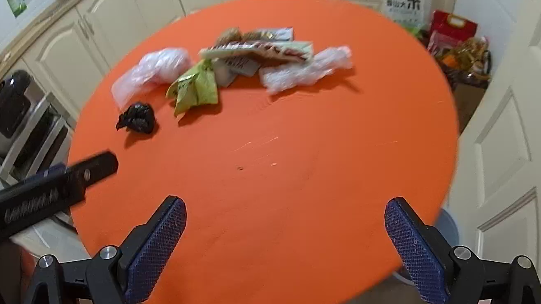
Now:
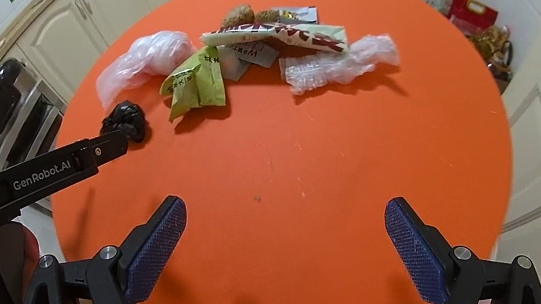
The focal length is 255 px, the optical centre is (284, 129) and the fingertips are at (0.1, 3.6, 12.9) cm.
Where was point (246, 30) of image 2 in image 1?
[233, 47]
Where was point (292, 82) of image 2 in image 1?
[268, 85]
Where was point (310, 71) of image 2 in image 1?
[282, 76]
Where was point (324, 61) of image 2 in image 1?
[293, 68]
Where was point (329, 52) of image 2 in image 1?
[297, 62]
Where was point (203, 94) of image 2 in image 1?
[200, 95]
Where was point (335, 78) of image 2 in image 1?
[301, 81]
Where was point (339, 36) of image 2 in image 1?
[306, 49]
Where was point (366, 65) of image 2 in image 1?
[326, 70]
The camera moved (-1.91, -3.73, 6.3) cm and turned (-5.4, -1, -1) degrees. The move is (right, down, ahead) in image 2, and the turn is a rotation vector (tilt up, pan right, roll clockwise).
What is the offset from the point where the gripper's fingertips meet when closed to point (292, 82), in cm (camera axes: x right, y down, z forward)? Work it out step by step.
In image 1: (268, 85)
Lens distortion: small
Corrected for the turn = (268, 85) rotated by (5.4, 1, 1) degrees = (273, 60)
Shift in y = 60 - 82 = -22 px
Pixels from centre = 60 - 129 = -69 px
Depth = (focal length · move down - pixels from centre · move ahead) / shift = (255 · (-3.73) - (-69) · 6.3) / (-22) = (-951.15 - (-434.7)) / (-22) = -516.45 / (-22) = 23.5 cm
Right of the camera = (x - centre x) · depth / focal length = (292 - 284) · 23.5 / 255 = 0.7 cm
Down from the camera = (y - centre y) · depth / focal length = (82 - 129) · 23.5 / 255 = -4.3 cm
From the fingertips = (right, down, depth) - fingertips = (0.7, -4.3, 23.5) - (0.1, 3.6, 12.9) = (0.6, -7.9, 10.6) cm
Would the fingertips close on that exact spot? no
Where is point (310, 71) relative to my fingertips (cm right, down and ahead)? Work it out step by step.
In image 1: (282, 76)
Lens distortion: small
Corrected for the turn = (282, 76) rotated by (5.4, 1, 1) degrees = (288, 50)
Shift in x = 288 - 310 = -22 px
Pixels from centre = 288 - 284 = 4 px
Depth = (focal length · move right - pixels from centre · move ahead) / shift = (255 · (-1.91) - 4 · 6.3) / (-22) = (-487.05 - 25.2) / (-22) = -512.25 / (-22) = 23.3 cm
Right of the camera = (x - centre x) · depth / focal length = (310 - 284) · 23.3 / 255 = 2.4 cm
Down from the camera = (y - centre y) · depth / focal length = (71 - 129) · 23.3 / 255 = -5.3 cm
From the fingertips = (right, down, depth) - fingertips = (2.4, -5.3, 23.3) - (0.1, 3.6, 12.9) = (2.3, -8.9, 10.4) cm
Would the fingertips close on that exact spot? no
